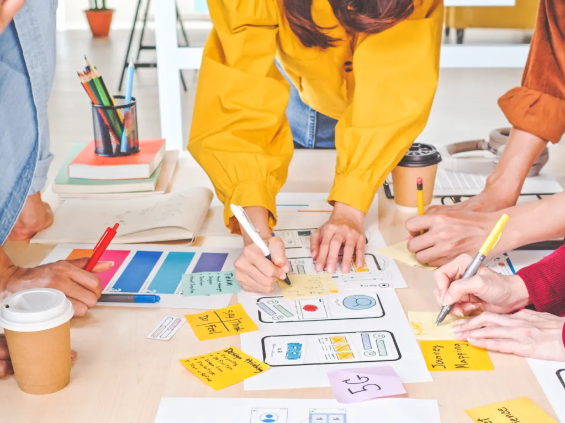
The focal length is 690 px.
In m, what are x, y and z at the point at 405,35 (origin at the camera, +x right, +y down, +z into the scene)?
(0.24, -0.35, 1.34)

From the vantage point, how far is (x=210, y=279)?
44.4 inches

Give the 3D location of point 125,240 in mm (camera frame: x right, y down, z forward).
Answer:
(-291, 53, 1274)

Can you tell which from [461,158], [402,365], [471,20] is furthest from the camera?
[471,20]

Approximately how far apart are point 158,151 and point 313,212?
0.42 metres

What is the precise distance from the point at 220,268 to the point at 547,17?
85 cm

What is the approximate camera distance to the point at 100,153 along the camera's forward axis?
61.4 inches

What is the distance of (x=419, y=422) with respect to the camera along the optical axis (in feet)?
2.55

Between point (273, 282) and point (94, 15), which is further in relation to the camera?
point (94, 15)

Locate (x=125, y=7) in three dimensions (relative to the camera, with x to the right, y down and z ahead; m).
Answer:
(-1.62, -2.11, 7.10)

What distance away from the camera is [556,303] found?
100cm

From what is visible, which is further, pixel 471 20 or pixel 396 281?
pixel 471 20

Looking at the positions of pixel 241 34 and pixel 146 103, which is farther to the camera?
pixel 146 103

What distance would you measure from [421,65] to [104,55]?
471 cm

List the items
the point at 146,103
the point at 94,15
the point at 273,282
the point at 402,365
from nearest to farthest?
the point at 402,365 → the point at 273,282 → the point at 146,103 → the point at 94,15

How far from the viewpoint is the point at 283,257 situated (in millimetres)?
1080

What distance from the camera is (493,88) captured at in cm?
459

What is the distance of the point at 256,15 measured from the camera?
4.19 ft

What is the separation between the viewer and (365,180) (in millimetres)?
1343

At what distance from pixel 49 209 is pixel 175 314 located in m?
0.50

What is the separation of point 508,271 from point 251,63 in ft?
1.98

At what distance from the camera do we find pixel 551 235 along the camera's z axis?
1.18 meters

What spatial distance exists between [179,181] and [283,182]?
36 cm
